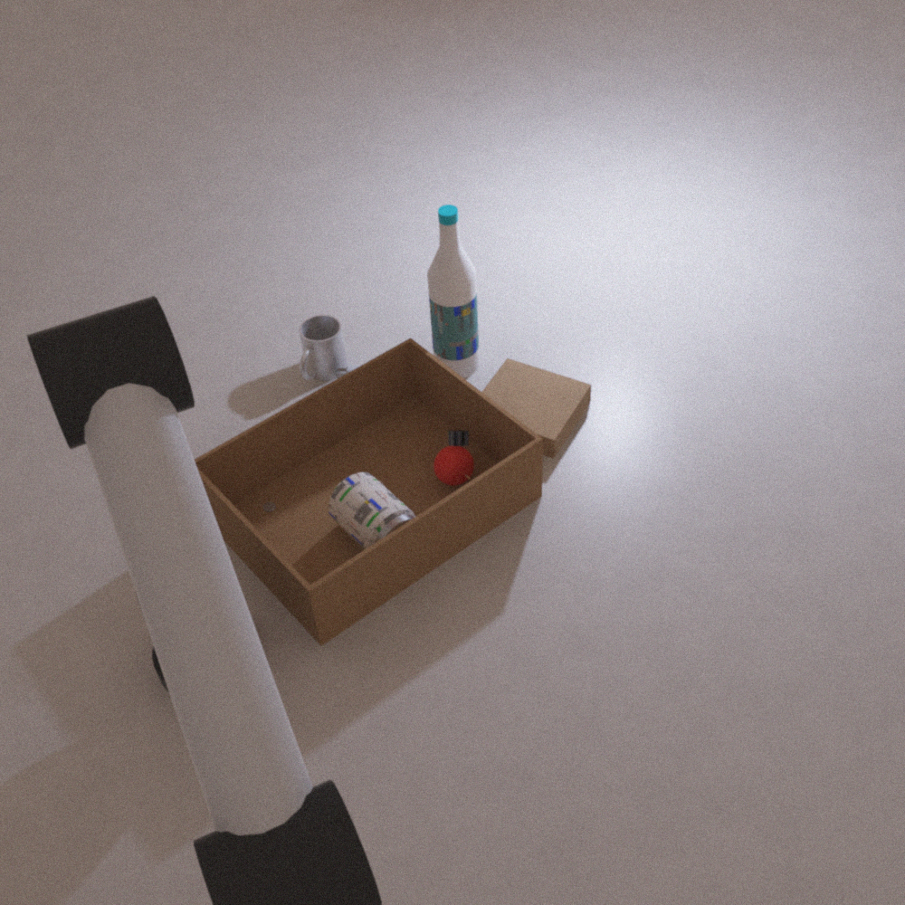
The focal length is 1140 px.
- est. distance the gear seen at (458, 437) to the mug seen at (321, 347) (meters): 0.3
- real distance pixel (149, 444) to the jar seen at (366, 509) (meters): 0.6
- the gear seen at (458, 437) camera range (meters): 1.7
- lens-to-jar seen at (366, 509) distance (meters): 1.6
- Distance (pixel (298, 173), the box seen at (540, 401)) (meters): 0.9
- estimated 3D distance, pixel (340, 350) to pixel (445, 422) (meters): 0.2
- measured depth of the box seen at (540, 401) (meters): 1.8
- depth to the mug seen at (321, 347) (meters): 1.8
